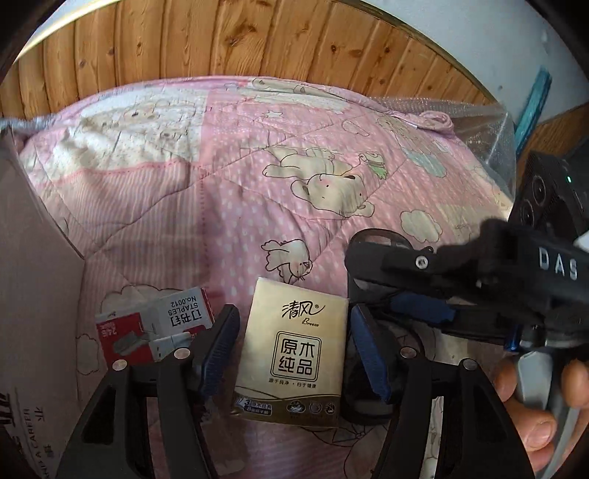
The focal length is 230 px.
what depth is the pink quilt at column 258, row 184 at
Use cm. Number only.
19.0
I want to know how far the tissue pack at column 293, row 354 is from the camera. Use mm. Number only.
100
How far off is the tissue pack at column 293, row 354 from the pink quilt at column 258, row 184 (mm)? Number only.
142
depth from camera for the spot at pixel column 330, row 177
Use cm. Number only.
21.9
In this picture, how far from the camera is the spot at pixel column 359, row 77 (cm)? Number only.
35.7
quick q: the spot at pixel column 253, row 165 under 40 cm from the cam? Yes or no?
yes
